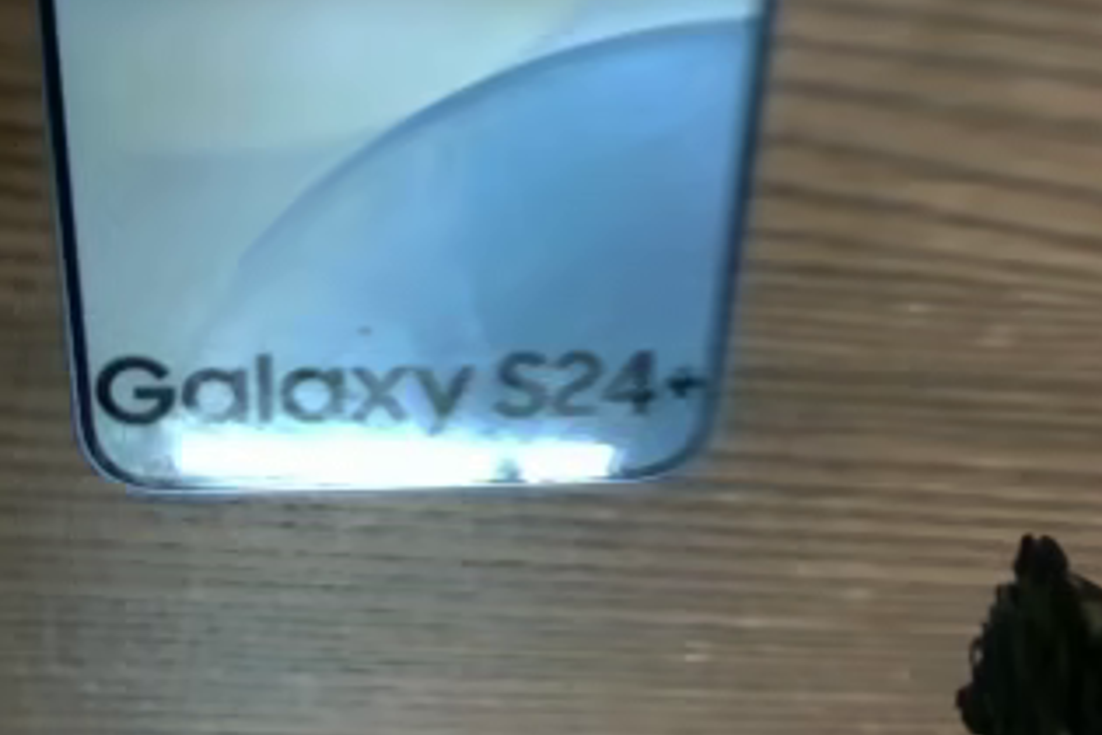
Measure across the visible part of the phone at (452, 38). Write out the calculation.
Actual size ≈ 7.5 cm
Endpoints: (47, 38), (764, 38)
Size in pixels = 764 − 47 = 717 px
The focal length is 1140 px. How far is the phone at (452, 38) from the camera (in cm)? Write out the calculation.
Depth = focal length × actual size ÷ size in pixels = 1140 × 7.5 ÷ 717 = 11.9 cm
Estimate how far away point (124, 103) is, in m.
0.117
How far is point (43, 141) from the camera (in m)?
0.124
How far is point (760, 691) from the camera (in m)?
0.166
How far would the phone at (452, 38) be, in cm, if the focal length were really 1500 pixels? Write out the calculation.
Depth = focal length × actual size ÷ size in pixels = 1500 × 7.5 ÷ 717 = 15.7 cm
